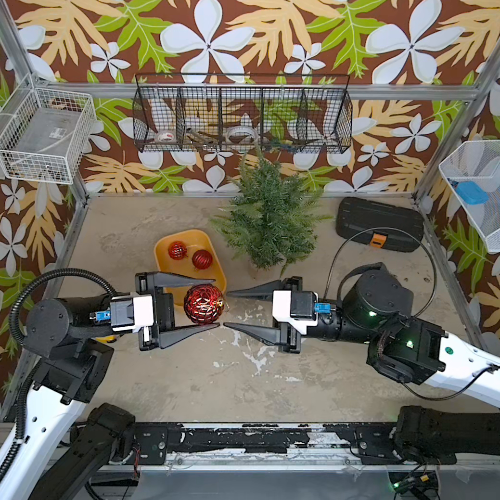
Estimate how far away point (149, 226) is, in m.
1.15
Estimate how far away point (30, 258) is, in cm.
96.5
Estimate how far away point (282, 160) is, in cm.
115.4
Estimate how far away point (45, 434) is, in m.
0.43
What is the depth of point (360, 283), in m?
0.43
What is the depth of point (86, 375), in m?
0.47
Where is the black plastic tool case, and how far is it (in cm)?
(355, 217), 110.1 cm
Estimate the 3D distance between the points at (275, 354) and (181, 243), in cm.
41.2
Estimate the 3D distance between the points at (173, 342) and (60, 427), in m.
0.18
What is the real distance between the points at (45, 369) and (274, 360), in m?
0.55
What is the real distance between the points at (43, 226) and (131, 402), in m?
0.56
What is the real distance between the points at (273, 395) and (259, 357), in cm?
9.1
